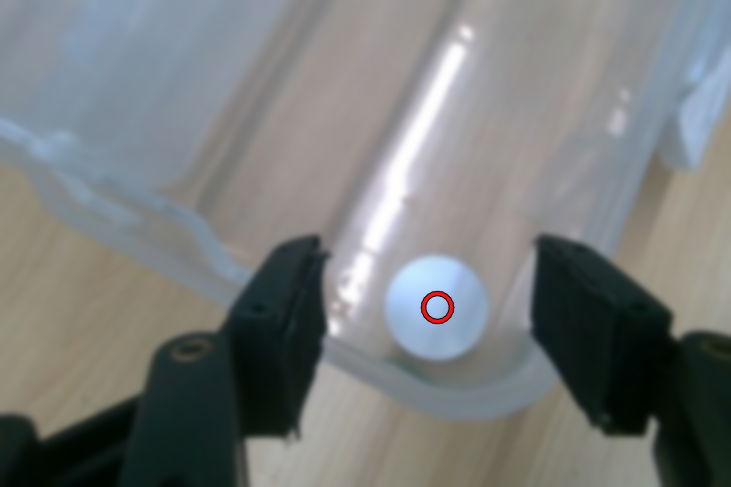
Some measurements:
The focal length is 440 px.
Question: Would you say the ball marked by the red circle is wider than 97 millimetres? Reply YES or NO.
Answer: NO.

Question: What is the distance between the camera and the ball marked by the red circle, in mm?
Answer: 223 millimetres.

